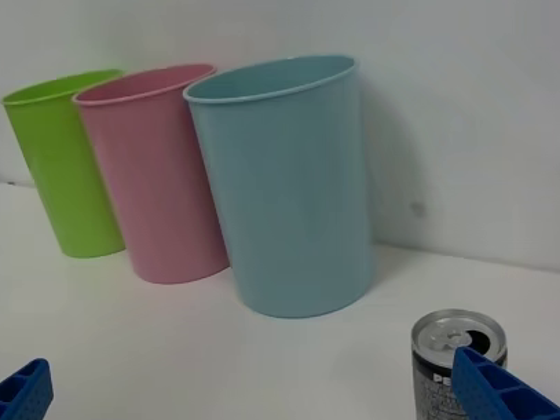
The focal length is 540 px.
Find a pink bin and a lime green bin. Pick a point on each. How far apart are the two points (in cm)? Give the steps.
Pink bin: at (145, 146), depth ~ 55.2 cm
Lime green bin: at (51, 137), depth ~ 66.8 cm
Offset across the image ~ 14.1 cm
Depth offset = 66.8 - 55.2 = 11.6 cm
Distance = sqrt(offset across the image**2 + depth offset**2) = sqrt(14.1**2 + 11.6**2) = 18.3 cm
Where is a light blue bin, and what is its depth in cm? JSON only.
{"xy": [285, 164], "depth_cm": 45.3}
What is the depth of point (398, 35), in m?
0.512
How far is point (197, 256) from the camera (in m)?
0.612
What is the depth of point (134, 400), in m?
0.461
